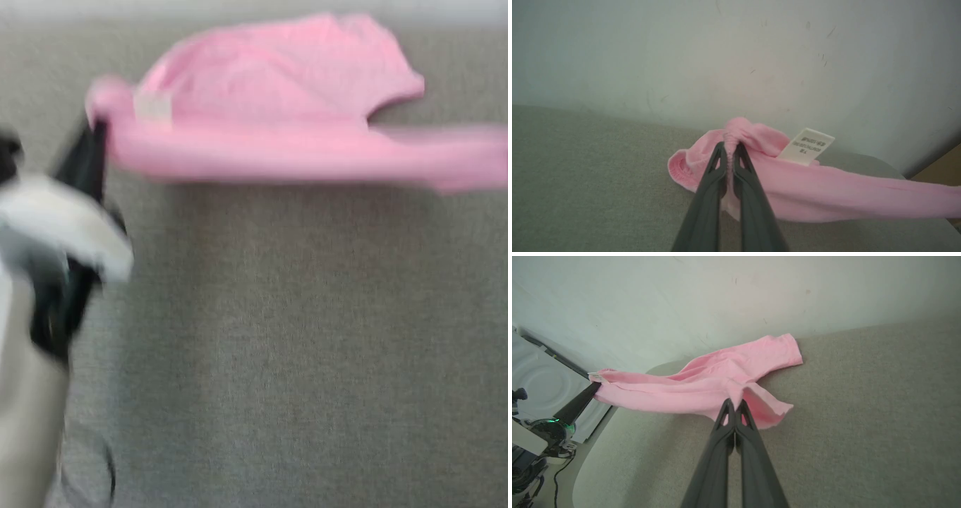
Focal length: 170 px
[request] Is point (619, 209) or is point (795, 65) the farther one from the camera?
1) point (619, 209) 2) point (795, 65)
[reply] 2
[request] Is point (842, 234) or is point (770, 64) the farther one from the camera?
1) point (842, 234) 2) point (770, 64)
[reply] 2
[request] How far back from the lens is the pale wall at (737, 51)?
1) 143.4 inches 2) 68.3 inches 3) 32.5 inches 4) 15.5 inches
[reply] 4
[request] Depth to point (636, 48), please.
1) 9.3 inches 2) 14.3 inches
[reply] 2
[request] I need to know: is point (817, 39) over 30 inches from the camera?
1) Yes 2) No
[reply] 2
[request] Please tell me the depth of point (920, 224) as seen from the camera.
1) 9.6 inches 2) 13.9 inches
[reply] 2
